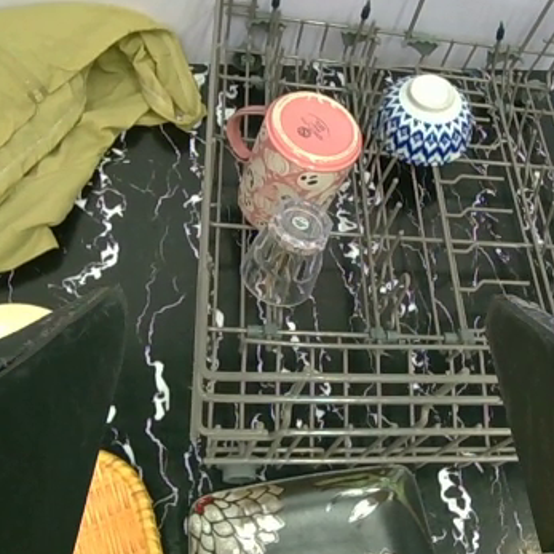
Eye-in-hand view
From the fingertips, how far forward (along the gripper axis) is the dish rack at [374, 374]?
0.182 m.
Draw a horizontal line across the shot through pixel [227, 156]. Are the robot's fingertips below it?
Yes.
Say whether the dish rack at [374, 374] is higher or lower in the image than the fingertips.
Lower.
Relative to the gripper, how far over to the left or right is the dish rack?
Right by 0.051 m.
